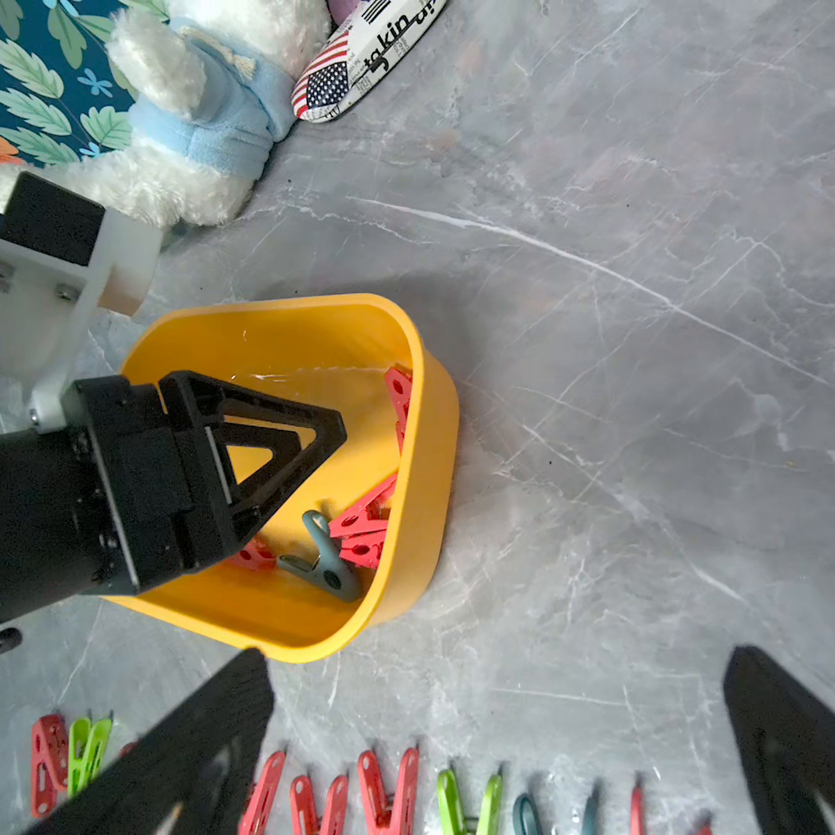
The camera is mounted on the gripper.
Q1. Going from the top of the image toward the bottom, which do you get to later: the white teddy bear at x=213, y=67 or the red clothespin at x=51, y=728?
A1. The red clothespin

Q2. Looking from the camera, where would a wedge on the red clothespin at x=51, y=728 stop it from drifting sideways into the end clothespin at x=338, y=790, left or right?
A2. Right

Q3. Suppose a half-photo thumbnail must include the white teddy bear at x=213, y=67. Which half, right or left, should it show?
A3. Left

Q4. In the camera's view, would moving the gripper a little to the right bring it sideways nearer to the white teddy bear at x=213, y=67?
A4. No

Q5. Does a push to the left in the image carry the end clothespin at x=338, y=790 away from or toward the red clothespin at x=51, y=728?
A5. Toward

